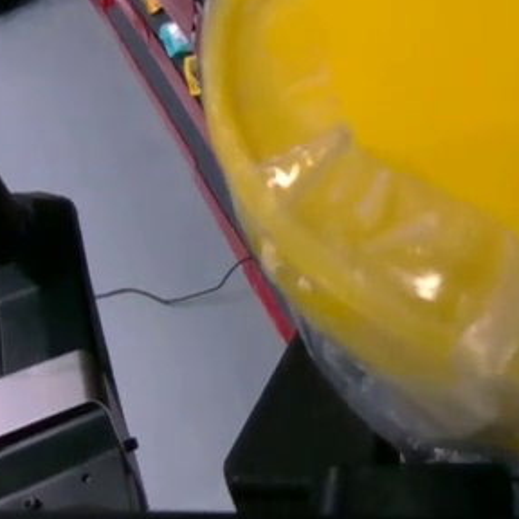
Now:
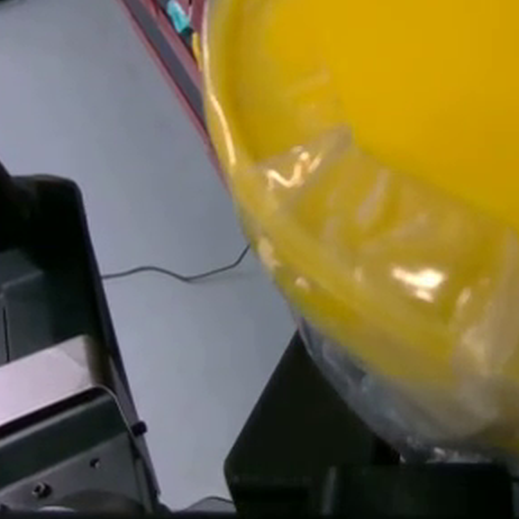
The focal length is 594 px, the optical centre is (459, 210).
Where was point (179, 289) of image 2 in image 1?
[159, 311]
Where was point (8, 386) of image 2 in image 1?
[1, 399]
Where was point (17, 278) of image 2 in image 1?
[12, 293]
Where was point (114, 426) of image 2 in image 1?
[106, 441]
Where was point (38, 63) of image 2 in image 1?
[22, 83]
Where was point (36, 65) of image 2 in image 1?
[20, 84]
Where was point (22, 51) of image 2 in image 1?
[6, 70]
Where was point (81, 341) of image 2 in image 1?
[77, 356]
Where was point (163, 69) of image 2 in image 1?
[149, 91]
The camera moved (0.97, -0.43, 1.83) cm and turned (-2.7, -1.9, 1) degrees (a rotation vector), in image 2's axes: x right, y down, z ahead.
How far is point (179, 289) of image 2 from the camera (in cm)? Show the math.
Same point in image 1: (159, 311)
Lens distortion: small
Without the rotation = (159, 311) rotated by (2.7, 1.9, -1) degrees = (187, 286)
Parallax in x = 187 - 179 = 8 px, too small to triangulate
Depth by eye ≈ 141.0 cm
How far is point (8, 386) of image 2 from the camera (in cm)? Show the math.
Same point in image 1: (1, 399)
Lens distortion: small
Without the rotation = (1, 399) rotated by (2.7, 1.9, -1) degrees = (41, 372)
Parallax in x = 41 - 8 = 33 px
Pixels from centre = 41 - 459 = -418 px
Depth = (focal length * move right - pixels from centre * move ahead) / parallax = (594 * 0.97 - (-418) * 1.83) / 33 = (576.18 - (-764.94)) / 33 = 1341.12 / 33 = 40.6 cm
